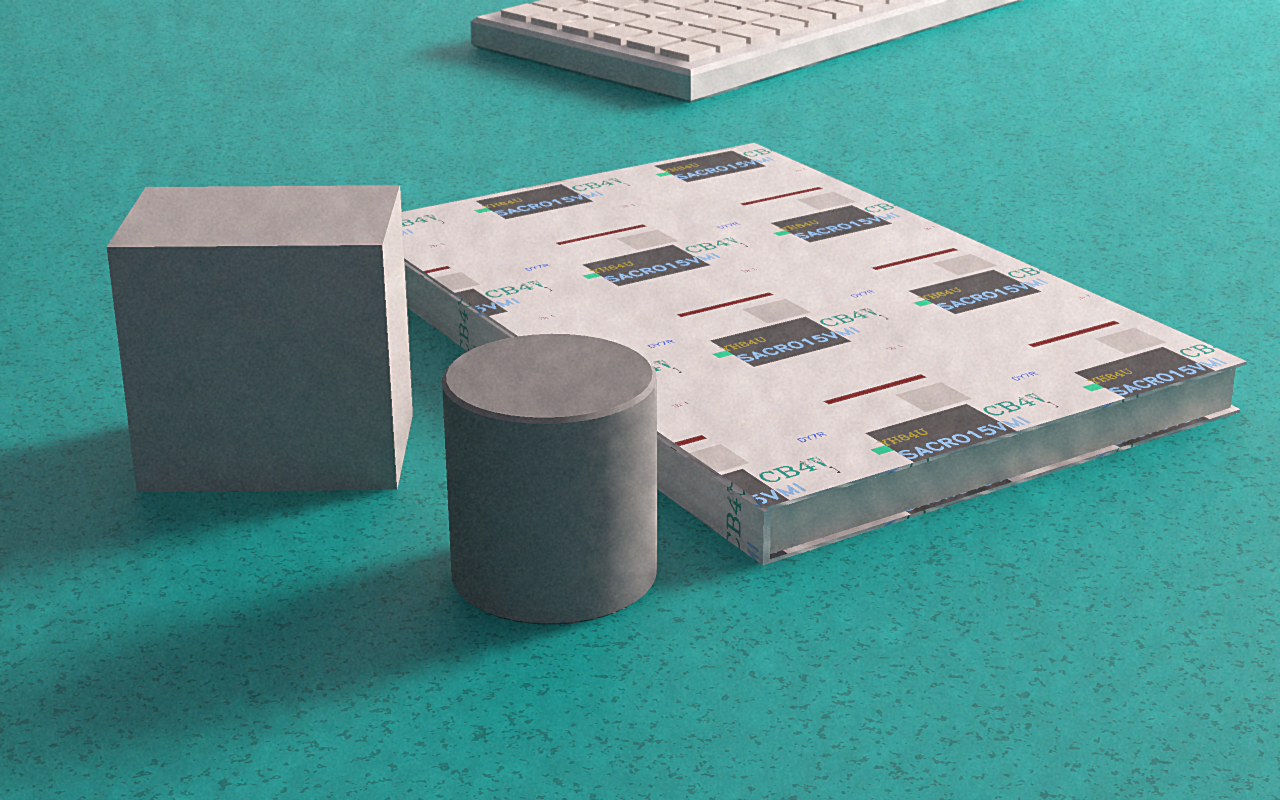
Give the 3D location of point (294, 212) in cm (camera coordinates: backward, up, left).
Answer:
(-48.6, 4.6, 8.4)

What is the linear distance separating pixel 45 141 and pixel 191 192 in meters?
0.28

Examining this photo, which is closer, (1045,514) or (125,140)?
(1045,514)

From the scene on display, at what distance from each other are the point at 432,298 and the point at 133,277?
0.13 meters

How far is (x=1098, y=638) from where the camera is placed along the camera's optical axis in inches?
16.83

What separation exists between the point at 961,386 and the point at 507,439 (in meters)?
0.15

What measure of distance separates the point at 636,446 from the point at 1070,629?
0.10m

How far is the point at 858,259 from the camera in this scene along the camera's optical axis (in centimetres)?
59.4

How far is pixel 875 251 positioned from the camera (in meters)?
0.60

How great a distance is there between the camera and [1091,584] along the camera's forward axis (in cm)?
44.8

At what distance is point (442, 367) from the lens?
1.836 feet

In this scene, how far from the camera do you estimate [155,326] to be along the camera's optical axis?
1.550ft

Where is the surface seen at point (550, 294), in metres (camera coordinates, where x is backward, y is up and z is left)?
(-0.569, 0.030, 0.026)

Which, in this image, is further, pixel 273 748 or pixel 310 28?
pixel 310 28

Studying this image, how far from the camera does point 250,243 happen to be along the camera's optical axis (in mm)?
466

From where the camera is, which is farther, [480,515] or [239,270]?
[239,270]

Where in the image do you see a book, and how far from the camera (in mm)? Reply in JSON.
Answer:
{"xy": [812, 340], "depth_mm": 538}

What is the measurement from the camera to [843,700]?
40.6cm
